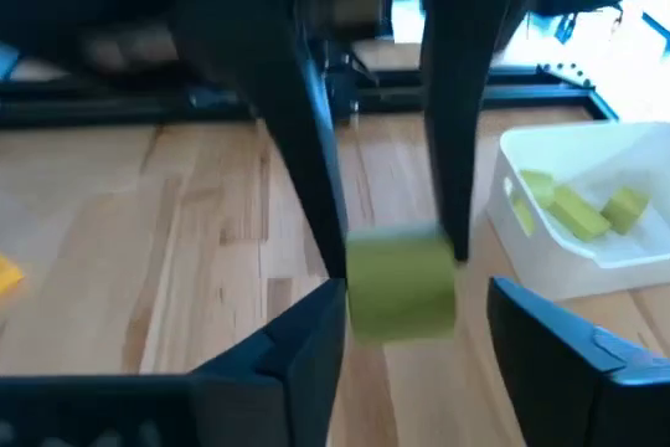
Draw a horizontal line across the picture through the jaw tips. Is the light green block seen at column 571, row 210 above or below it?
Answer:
The light green block seen at column 571, row 210 appears above the jaw tips in the picture.
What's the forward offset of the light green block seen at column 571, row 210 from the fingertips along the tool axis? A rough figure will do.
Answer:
Estimated 28 centimeters.
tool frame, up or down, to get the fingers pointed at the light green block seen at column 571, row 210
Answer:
Move the gripper down.
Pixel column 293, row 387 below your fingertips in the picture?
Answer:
Yes.
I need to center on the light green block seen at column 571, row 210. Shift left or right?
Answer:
Right.
